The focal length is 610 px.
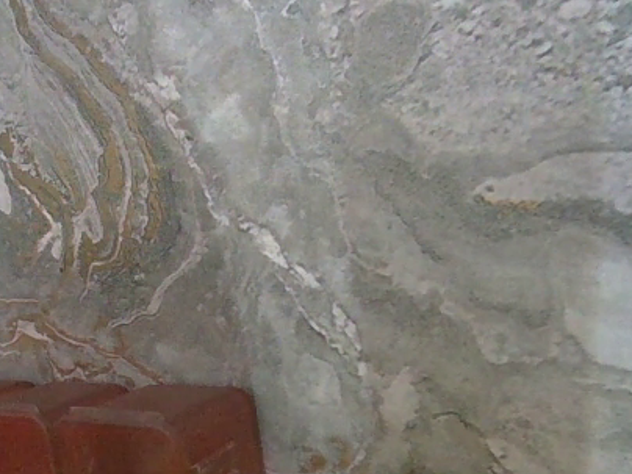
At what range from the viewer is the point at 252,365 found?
10.4 centimetres

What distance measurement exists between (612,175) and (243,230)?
54mm

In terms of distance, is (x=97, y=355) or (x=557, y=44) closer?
(x=557, y=44)

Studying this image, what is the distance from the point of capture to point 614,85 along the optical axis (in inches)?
3.03

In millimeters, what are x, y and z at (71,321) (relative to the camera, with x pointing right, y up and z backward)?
(-52, -18, -124)

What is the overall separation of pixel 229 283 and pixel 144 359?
26 millimetres

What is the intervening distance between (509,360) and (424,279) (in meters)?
0.016

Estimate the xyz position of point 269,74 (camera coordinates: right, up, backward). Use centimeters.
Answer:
(-0.7, 2.5, -9.7)

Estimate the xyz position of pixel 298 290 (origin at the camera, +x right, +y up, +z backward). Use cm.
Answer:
(-0.3, -0.9, -9.9)

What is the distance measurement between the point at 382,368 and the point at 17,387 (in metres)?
0.079

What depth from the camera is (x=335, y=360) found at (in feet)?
0.317

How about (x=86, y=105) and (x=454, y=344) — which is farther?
(x=86, y=105)

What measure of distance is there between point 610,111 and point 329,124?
3.7 centimetres

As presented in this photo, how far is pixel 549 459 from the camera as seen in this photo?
84 mm

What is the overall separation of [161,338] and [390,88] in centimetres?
6.1

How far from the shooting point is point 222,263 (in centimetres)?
10.5

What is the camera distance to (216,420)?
9.3 centimetres

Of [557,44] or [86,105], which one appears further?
[86,105]

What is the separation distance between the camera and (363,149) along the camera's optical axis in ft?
0.301

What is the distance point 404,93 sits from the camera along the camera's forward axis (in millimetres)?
88

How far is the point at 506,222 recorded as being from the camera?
8.4 centimetres
